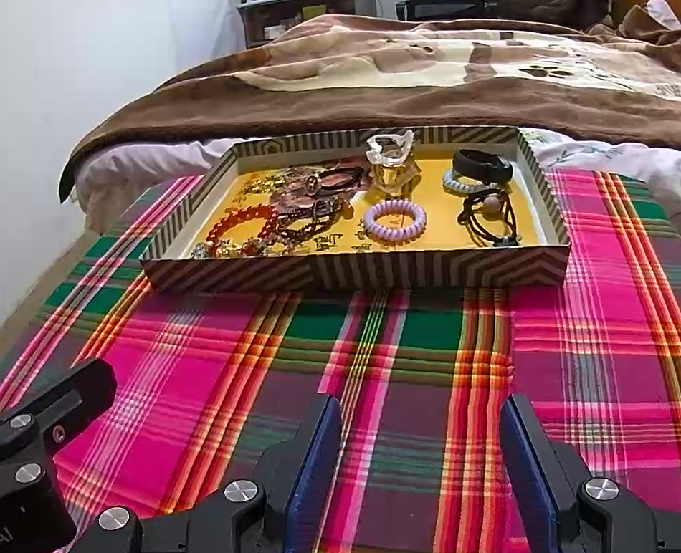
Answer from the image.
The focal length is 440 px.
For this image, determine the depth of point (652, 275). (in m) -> Around 0.270 m.
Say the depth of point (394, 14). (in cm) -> 235.0 cm from the camera.
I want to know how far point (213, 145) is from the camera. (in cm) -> Close to 71.9 cm.
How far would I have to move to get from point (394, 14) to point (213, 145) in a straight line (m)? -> They're about 2.193 m apart.
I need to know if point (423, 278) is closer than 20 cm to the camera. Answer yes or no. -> No.
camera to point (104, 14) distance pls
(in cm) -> It's about 135.2 cm away.
